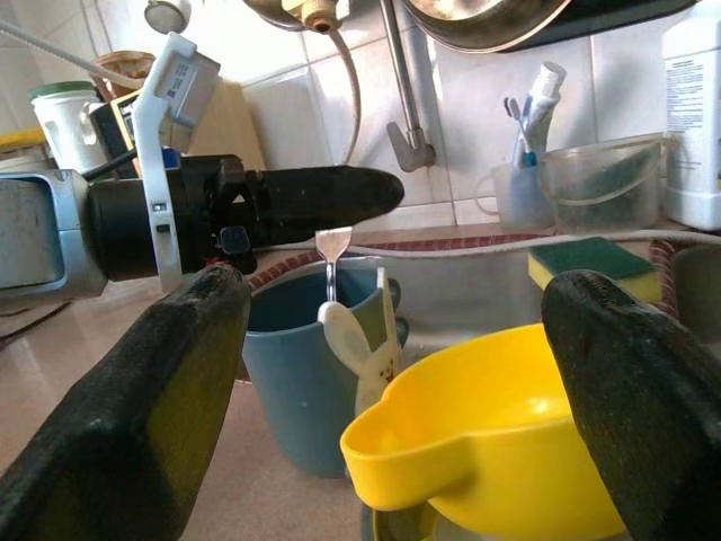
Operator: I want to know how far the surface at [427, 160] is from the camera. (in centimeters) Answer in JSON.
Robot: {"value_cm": 63.7}
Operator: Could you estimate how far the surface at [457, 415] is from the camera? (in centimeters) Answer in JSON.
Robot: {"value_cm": 20.9}
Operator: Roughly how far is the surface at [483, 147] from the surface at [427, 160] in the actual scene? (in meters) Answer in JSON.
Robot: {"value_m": 0.078}
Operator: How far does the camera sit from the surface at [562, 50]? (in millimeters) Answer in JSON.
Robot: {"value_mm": 530}
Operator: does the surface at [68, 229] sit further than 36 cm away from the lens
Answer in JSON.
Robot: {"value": false}
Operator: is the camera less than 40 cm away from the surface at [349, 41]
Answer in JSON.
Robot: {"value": false}
